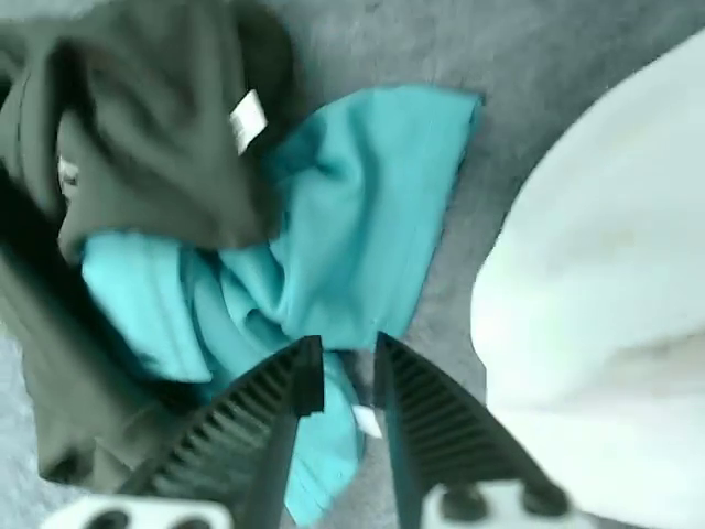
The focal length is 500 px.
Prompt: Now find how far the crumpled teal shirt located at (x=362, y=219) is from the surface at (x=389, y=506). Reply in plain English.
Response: Around 13.0 centimetres.

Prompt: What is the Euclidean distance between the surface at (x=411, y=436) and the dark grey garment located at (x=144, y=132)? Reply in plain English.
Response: It's about 13.8 centimetres.

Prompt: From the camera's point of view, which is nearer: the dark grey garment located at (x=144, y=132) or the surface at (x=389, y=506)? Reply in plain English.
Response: The dark grey garment located at (x=144, y=132), I think.

